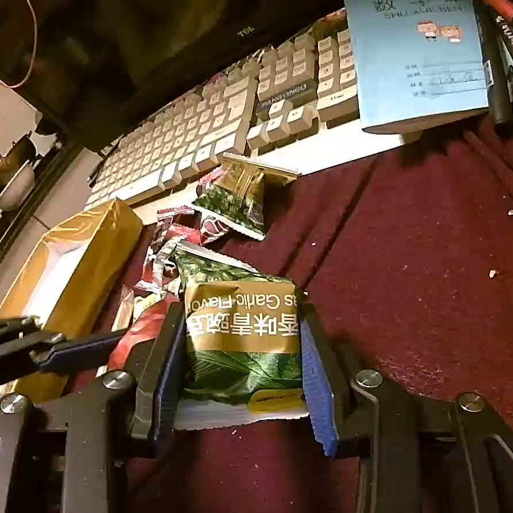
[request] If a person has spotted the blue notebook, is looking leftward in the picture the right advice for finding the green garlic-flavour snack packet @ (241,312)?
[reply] yes
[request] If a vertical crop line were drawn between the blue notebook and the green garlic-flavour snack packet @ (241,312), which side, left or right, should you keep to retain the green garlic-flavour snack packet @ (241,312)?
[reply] left
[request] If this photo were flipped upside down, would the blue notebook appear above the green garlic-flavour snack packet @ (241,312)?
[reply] no
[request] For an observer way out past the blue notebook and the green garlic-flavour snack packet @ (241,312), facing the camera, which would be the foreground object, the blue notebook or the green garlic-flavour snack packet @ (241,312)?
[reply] the blue notebook
